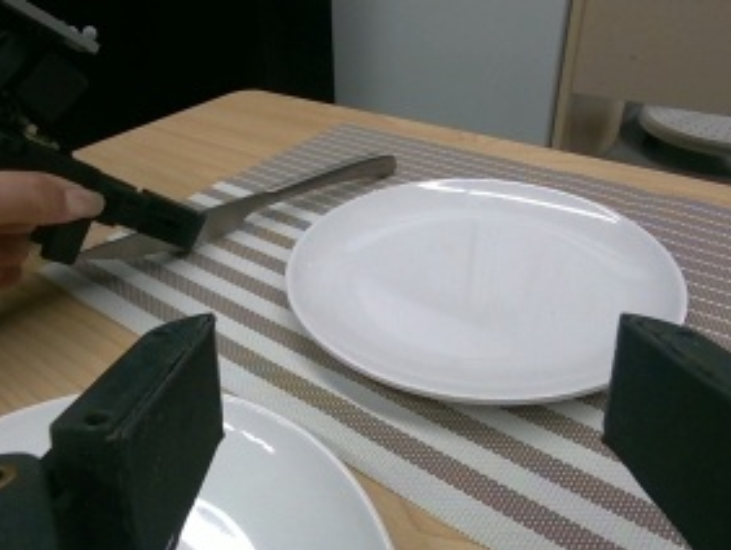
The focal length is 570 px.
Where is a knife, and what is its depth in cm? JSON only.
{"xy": [216, 219], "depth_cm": 35.8}
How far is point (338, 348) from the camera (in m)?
0.25
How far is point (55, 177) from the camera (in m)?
0.26
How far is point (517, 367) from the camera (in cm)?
25.2
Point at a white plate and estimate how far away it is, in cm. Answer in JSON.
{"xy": [465, 278], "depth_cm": 31.2}
